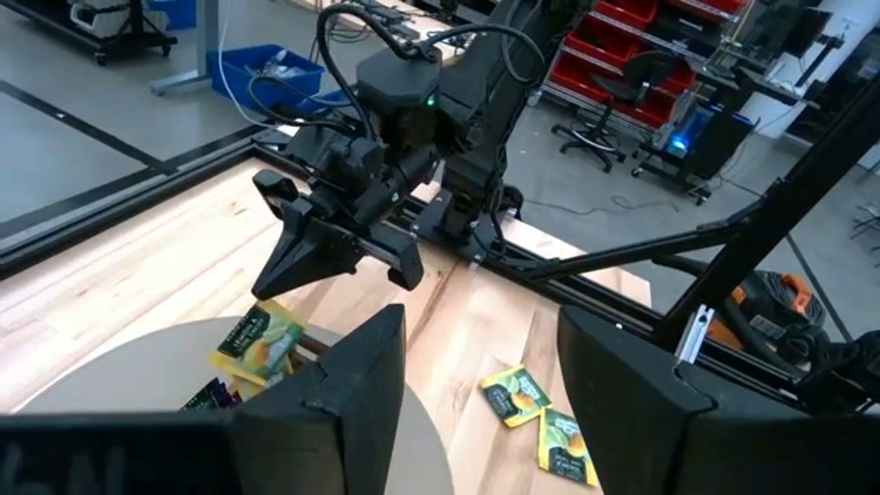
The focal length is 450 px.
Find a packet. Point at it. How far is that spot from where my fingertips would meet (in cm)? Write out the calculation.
Where the fingertips would meet: at (484, 329), depth ≈ 11.0 cm
Packet: at (517, 399), depth ≈ 52.8 cm
Forward = object depth - fingertip depth = 52.8 - 11.0 = 41.8 cm
Right of the fingertips ≈ 7.8 cm
Down from the fingertips ≈ 15.6 cm
Straight-line distance = sqrt(forward^2 + right^2 + down^2) = sqrt(41.8^2 + 7.8^2 + 15.6^2) = 45.3 cm
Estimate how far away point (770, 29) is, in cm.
350.7
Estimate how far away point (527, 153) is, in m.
3.457
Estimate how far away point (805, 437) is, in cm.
4.1
